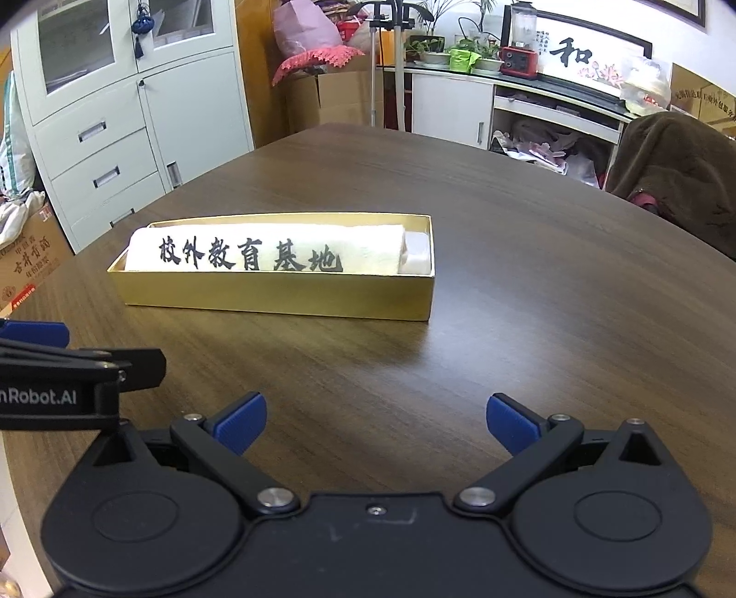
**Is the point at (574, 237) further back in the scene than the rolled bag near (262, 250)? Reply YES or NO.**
YES

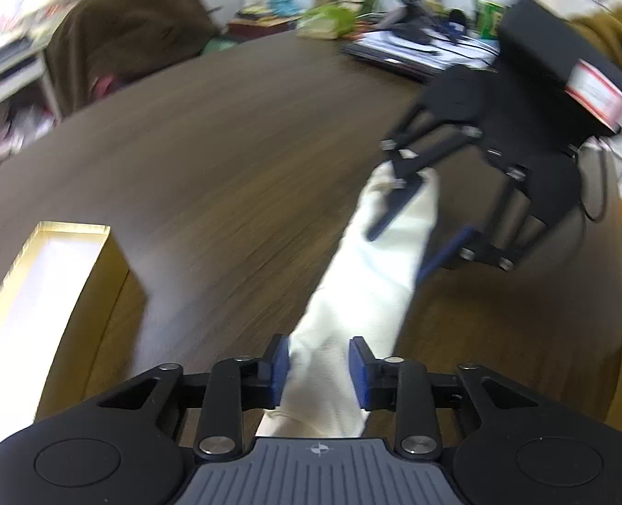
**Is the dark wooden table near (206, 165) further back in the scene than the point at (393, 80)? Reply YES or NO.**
NO

